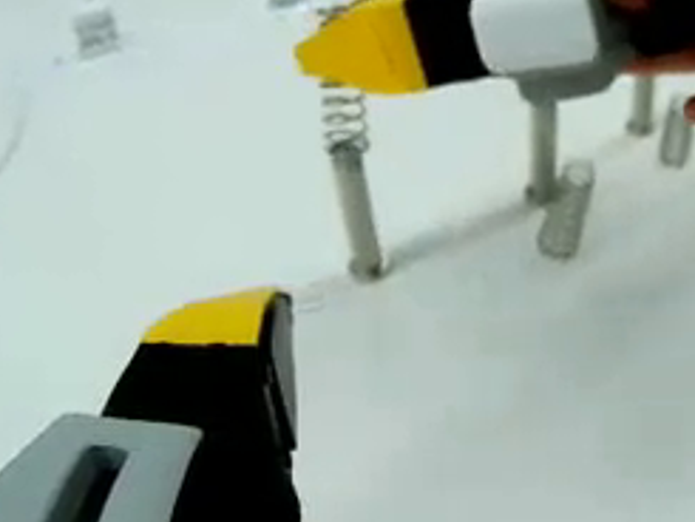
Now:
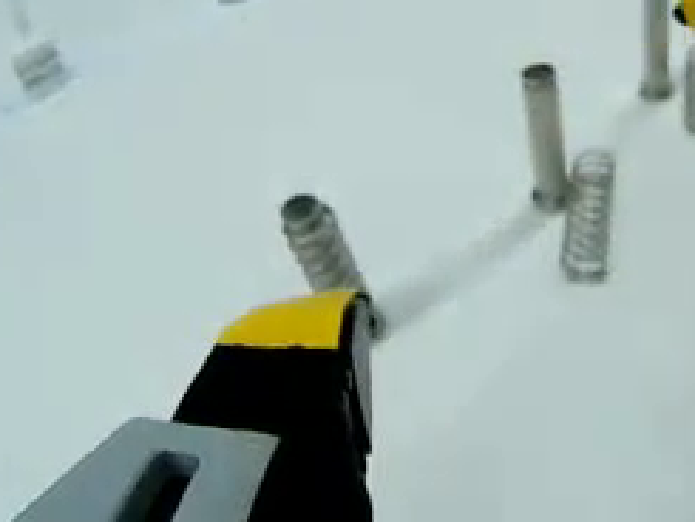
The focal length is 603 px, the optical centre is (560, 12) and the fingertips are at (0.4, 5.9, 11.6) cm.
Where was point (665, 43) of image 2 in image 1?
[651, 90]
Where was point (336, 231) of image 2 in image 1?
[364, 182]
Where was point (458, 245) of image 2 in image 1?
[458, 216]
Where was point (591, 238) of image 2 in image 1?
[566, 229]
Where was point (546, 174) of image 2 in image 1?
[538, 175]
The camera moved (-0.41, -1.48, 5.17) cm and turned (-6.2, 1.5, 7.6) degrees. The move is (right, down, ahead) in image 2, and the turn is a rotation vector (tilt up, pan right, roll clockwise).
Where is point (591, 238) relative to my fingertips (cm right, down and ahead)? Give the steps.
In image 1: (566, 229)
Lens distortion: small
With the camera's turn undone = (566, 229) rotated by (6.2, -1.5, -7.6) degrees = (574, 156)
Parallax in y = 156 - 238 = -82 px
Pixels from centre = 156 - 12 = 144 px
Depth = (focal length · move down - pixels from centre · move ahead) / parallax = (603 · (-1.48) - 144 · 5.17) / (-82) = (-892.44 - 744.48) / (-82) = -1636.92 / (-82) = 20.0 cm
Right of the camera ≈ 1.1 cm
Down from the camera ≈ 7.9 cm
From the fingertips = (right, down, depth) - fingertips = (1.1, 7.9, 20.0) - (0.4, 5.9, 11.6) = (0.7, 2.0, 8.4) cm
Between the fingers? no
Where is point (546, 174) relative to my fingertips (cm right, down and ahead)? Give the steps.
In image 1: (538, 175)
Lens distortion: small
With the camera's turn undone = (538, 175) rotated by (6.2, -1.5, -7.6) degrees = (540, 109)
Parallax in y = 109 - 174 = -65 px
Pixels from centre = 109 - 12 = 97 px
Depth = (focal length · move down - pixels from centre · move ahead) / parallax = (603 · (-1.48) - 97 · 5.17) / (-65) = (-892.44 - 501.49) / (-65) = -1393.93 / (-65) = 21.4 cm
Right of the camera ≈ -0.5 cm
Down from the camera ≈ 5.9 cm
From the fingertips = (right, down, depth) - fingertips = (-0.5, 5.9, 21.4) - (0.4, 5.9, 11.6) = (-0.9, 0.0, 9.8) cm
Between the fingers? no
